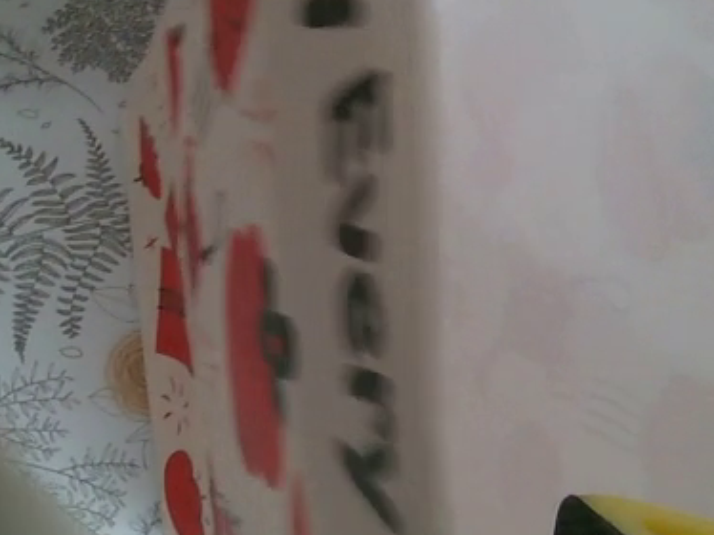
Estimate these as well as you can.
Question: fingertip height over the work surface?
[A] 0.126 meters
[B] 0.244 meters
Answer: B

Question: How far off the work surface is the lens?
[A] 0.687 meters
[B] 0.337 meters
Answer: B

